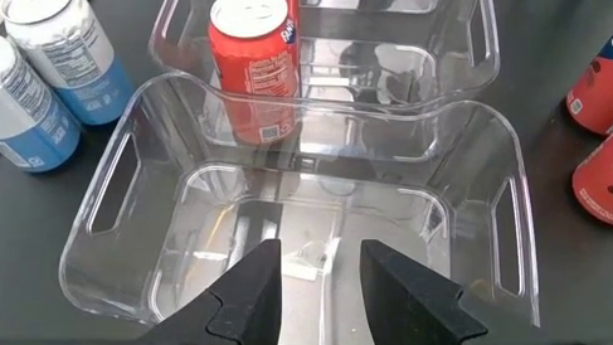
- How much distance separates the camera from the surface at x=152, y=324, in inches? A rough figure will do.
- approx. 12 inches
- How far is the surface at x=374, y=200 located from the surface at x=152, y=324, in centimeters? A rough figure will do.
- approx. 20 centimeters
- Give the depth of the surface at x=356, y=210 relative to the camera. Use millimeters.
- approx. 350 millimeters
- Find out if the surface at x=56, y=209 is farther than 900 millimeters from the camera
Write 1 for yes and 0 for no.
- 0
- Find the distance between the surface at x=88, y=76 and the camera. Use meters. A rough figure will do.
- approx. 0.34 meters
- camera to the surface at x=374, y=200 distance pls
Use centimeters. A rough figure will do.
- approx. 35 centimeters
